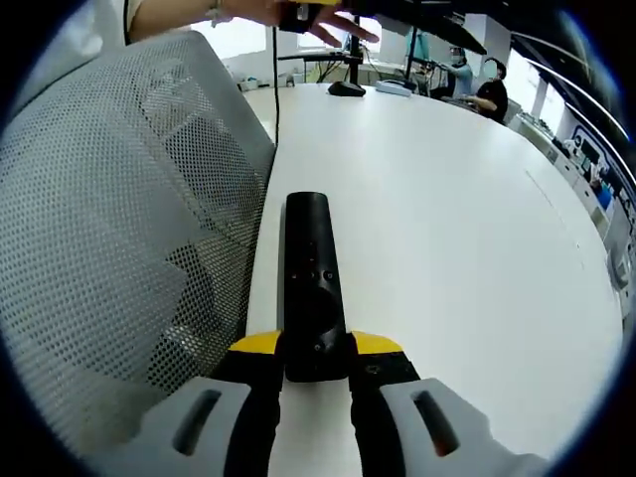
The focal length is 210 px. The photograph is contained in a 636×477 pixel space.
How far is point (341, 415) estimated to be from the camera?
0.303 ft

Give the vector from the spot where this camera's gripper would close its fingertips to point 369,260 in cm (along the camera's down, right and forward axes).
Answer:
(-3.7, 3.1, 3.5)

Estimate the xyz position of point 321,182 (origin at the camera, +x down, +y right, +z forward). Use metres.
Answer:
(-0.061, 0.005, 0.222)

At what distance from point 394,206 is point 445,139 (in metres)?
0.27

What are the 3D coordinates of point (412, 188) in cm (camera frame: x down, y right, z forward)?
(-5.8, 11.2, 22.0)

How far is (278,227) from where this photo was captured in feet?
0.60

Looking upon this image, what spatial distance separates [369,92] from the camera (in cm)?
51.6

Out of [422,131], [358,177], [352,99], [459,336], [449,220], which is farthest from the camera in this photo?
[352,99]

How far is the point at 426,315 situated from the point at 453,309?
0.03 metres

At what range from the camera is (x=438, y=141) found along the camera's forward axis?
0.31 metres

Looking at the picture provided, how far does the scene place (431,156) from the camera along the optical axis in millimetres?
272

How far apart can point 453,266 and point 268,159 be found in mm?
242

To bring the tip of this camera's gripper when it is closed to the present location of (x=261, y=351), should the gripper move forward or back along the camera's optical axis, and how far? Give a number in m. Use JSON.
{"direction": "back", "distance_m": 0.045}

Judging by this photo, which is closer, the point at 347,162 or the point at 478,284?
the point at 478,284

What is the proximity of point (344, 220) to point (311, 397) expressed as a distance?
146mm

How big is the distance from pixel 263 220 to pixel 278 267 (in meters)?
0.05

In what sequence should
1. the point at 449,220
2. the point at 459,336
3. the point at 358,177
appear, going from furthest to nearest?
1. the point at 358,177
2. the point at 449,220
3. the point at 459,336

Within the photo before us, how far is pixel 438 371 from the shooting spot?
0.345ft

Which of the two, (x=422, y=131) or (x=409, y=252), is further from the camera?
(x=422, y=131)

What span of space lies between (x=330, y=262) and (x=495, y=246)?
0.19m

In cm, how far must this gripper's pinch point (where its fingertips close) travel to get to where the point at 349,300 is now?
2.2

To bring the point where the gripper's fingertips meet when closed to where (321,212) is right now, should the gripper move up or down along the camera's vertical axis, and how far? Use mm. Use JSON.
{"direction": "up", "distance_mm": 76}

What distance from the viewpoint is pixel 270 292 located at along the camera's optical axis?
144 millimetres

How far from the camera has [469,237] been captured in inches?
6.94

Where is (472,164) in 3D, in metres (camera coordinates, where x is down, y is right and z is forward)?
(-0.128, 0.270, 0.272)

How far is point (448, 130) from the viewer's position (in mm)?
360
